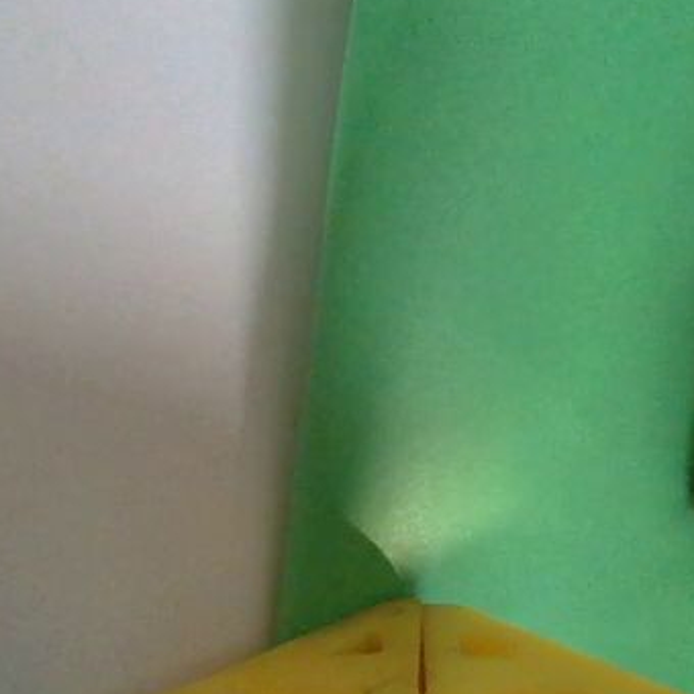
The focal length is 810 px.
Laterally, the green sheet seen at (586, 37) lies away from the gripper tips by 22 millimeters to the right.
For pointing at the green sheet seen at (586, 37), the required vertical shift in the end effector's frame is up.
